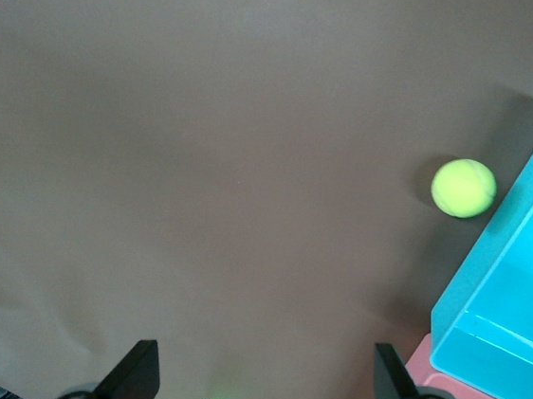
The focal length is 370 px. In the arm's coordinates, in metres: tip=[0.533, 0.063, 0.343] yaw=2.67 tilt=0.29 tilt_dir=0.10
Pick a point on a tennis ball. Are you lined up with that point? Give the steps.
Tennis ball: at (463, 188)
Where the gripper would land: (346, 193)
Error right in the image ≈ 0.134 m
Error up in the image ≈ 0.020 m
Image right, in the arm's axes = (cos(yaw), sin(yaw)) = (cos(2.67), sin(2.67)) = (-0.891, 0.454)
Image up, in the arm's axes = (-sin(yaw), cos(yaw)) = (-0.454, -0.891)
Move = error right · image right + error up · image up = 0.134 · (-0.891, 0.454) + 0.020 · (-0.454, -0.891) = (-0.128, 0.043) m
Target = tip + move = (0.533, 0.063) + (-0.128, 0.043) = (0.405, 0.106) m
Length of the move = √((-0.128)² + 0.043²) = 0.135 m
Lined up (within 0.02 m)? 0.135 ≥ 0.02, so no
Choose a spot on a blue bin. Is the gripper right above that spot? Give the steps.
Blue bin: at (519, 301)
Where the gripper would land: (346, 193)
Error right in the image ≈ 0.229 m
Error up in the image ≈ -0.136 m
Image right, in the arm's axes = (cos(yaw), sin(yaw)) = (cos(2.67), sin(2.67)) = (-0.891, 0.454)
Image up, in the arm's axes = (-sin(yaw), cos(yaw)) = (-0.454, -0.891)
Move = error right · image right + error up · image up = 0.229 · (-0.891, 0.454) + (-0.136) · (-0.454, -0.891) = (-0.142, 0.225) m
Target = tip + move = (0.533, 0.063) + (-0.142, 0.225) = (0.391, 0.288) m
Length of the move = √((-0.142)² + 0.225²) = 0.266 m
Lined up (within 0.02 m)? 0.266 ≥ 0.02, so no
